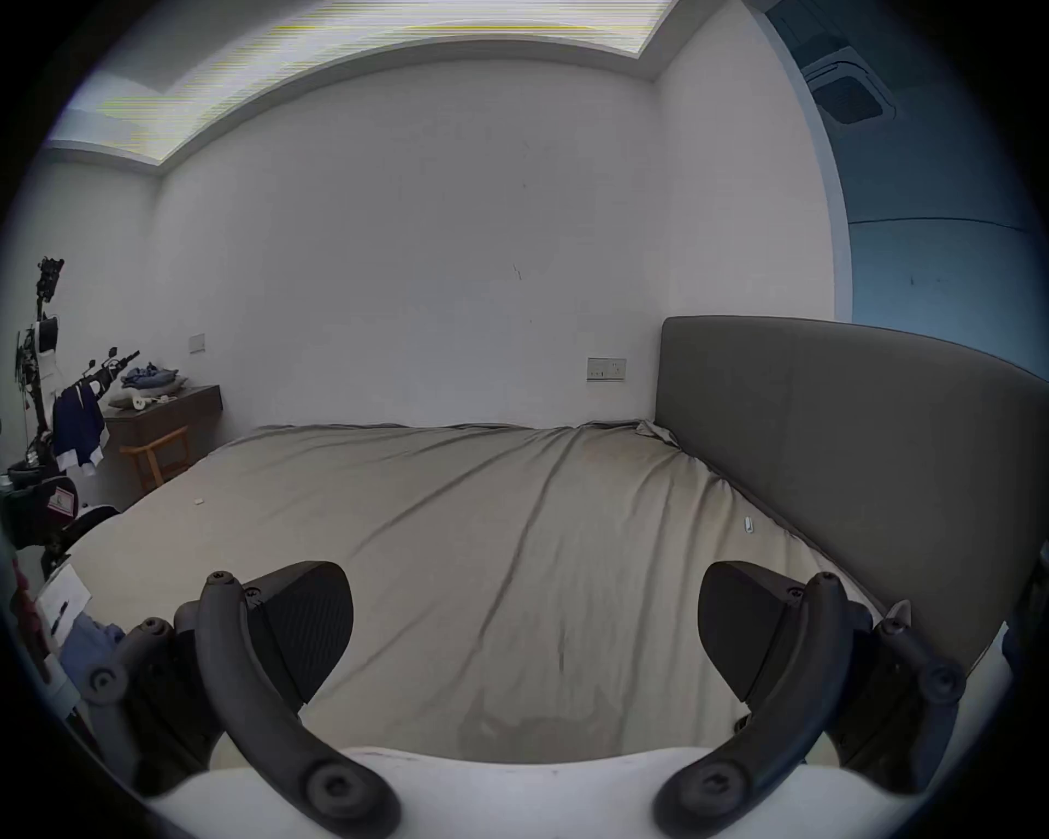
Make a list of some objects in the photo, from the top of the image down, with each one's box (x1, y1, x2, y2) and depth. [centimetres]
1. white wall socket: [587, 358, 626, 381]; 131.3 cm
2. small white object: [587, 358, 608, 381]; 131.1 cm
3. small white object: [607, 358, 626, 381]; 131.8 cm

